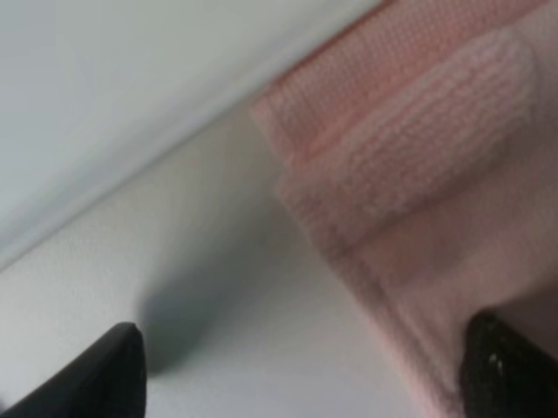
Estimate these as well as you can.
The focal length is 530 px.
Q1. Give me the range from the camera to pixel (x=117, y=277). Measure in centimeters. Return JSON.
A1. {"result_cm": 11.9}

Q2. Give me the range from the camera to pixel (x=221, y=391). Measure in centimeters. Return JSON.
A2. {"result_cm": 12.6}

Q3. Give me the range from the camera to pixel (x=41, y=264). Measure in centimeters. Return JSON.
A3. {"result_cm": 11.8}

Q4. Give me the range from the camera to pixel (x=296, y=393). Measure in centimeters. Return JSON.
A4. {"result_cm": 12.6}

